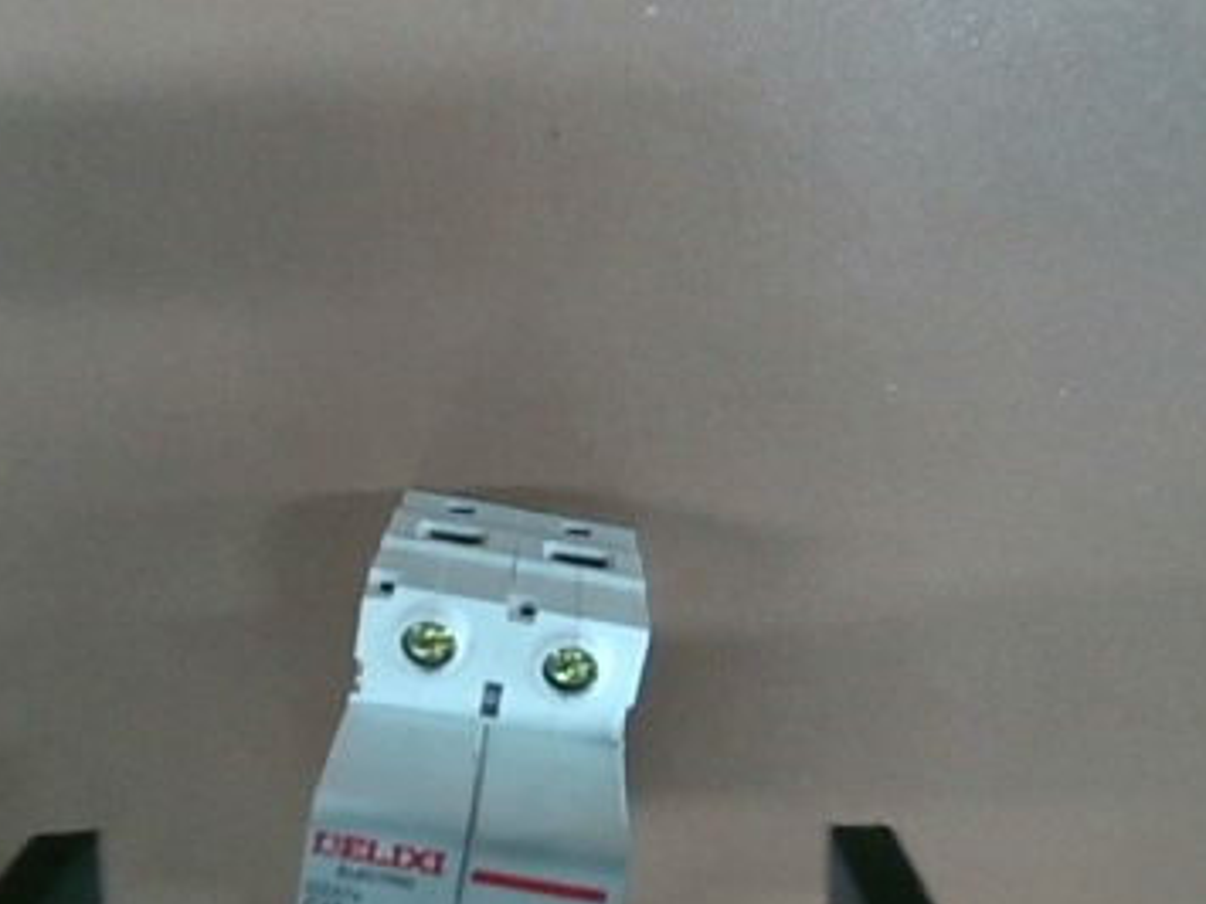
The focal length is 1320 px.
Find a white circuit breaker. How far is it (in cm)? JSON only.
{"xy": [463, 854], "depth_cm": 14.9}
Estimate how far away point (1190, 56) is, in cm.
18.5
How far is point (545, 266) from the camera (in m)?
0.195
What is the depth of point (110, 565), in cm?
20.9
